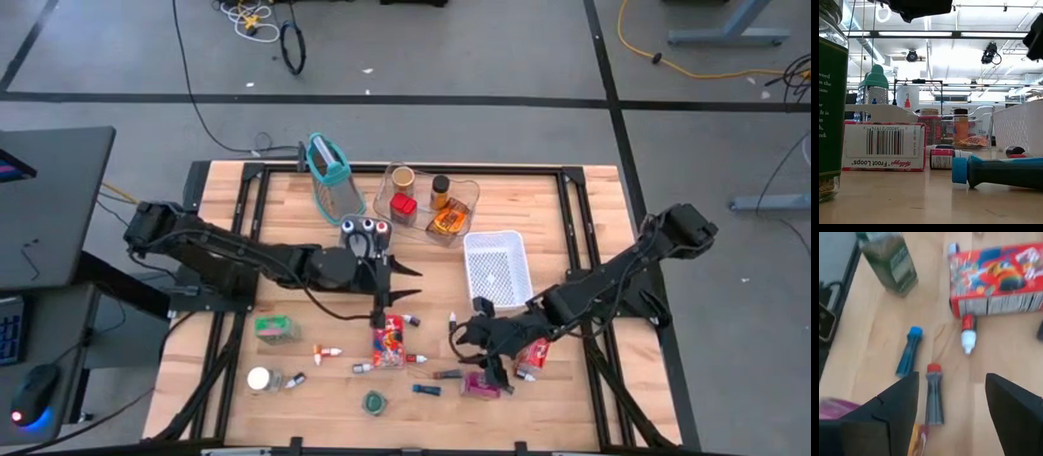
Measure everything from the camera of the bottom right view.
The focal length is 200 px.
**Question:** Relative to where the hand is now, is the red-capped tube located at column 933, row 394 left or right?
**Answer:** left

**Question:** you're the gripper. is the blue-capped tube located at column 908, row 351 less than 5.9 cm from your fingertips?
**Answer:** no

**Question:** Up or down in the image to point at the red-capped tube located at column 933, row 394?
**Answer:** down

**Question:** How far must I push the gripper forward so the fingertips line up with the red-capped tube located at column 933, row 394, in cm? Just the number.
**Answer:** 8.7

